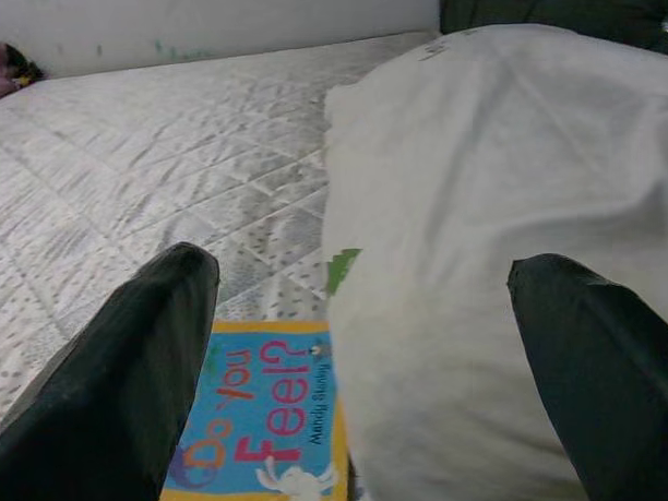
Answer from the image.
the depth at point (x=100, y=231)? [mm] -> 570 millimetres.
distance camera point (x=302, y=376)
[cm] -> Its depth is about 35 centimetres.
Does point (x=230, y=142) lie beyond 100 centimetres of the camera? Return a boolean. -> false
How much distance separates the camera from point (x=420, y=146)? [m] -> I'd say 0.32 metres.
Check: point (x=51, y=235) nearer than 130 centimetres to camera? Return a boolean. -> true
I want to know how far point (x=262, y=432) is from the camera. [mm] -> Close to 314 millimetres.
